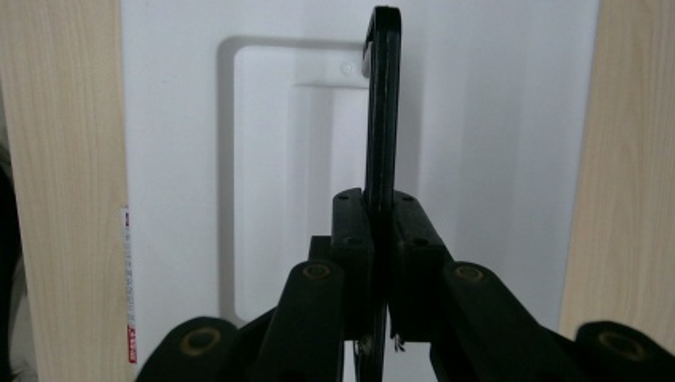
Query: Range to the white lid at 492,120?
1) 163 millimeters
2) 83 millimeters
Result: 1
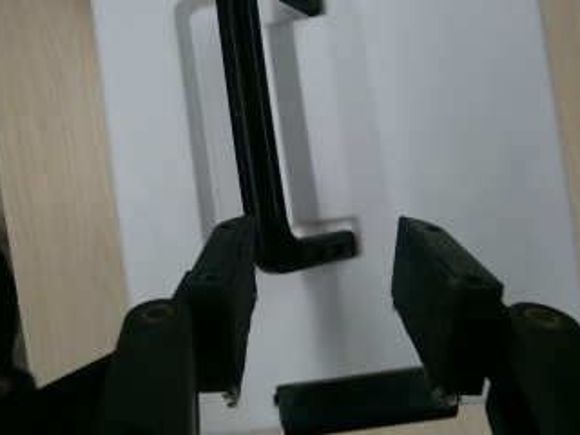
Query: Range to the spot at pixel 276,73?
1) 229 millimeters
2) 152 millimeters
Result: 2
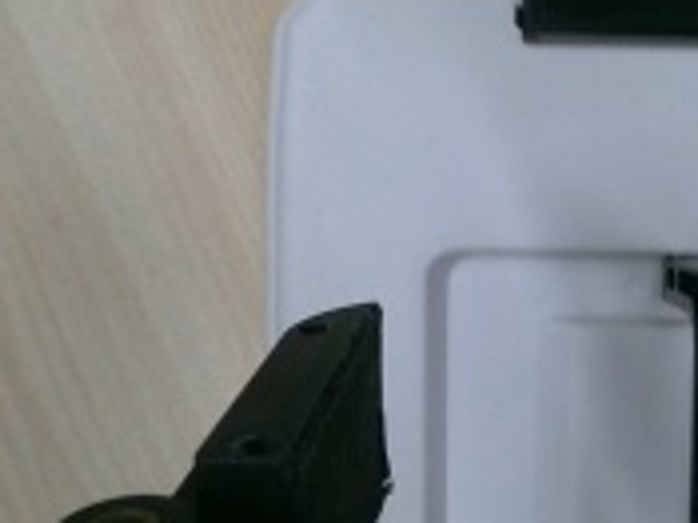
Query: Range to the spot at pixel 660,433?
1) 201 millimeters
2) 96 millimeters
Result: 1
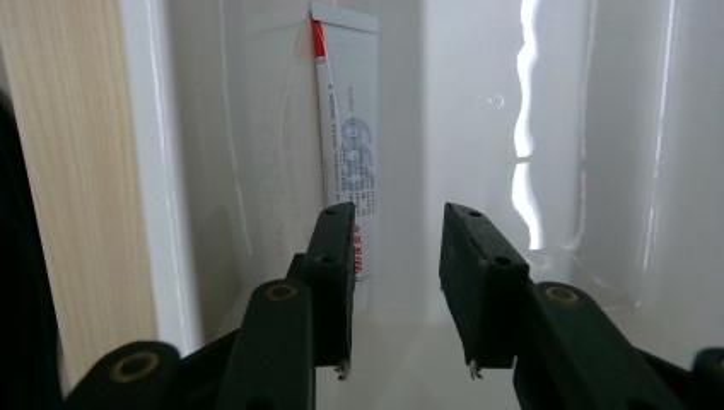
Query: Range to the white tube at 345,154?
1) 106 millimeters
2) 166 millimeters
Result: 2
